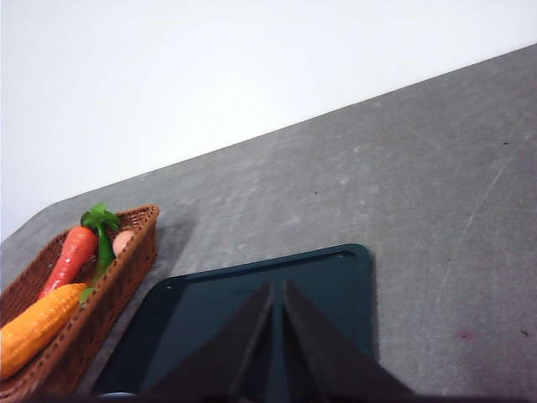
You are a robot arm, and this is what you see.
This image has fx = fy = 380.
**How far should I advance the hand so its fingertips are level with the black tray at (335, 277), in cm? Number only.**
20.0

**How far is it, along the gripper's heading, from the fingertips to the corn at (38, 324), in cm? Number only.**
24.6

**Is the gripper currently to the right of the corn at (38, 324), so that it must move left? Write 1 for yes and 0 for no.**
1

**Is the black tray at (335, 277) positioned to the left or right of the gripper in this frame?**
right

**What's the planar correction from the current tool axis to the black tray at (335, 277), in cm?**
5.6 right / 12.4 down

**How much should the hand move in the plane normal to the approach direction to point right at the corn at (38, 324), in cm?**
26.9 left / 21.4 down

